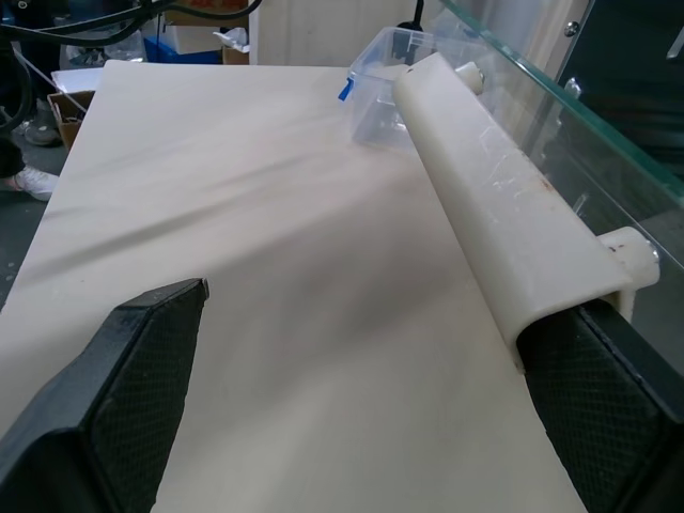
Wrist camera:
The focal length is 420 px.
- How much distance separates the camera from the point at <121, 454>? Give it in cm.
- Approx. 6 centimetres.
- How much distance separates the camera from the point at <549, 208>? Give it in cm.
- Approx. 9 centimetres.
- How much distance separates the camera from the point at <358, 211>? Give it in cm.
- Approx. 33 centimetres.
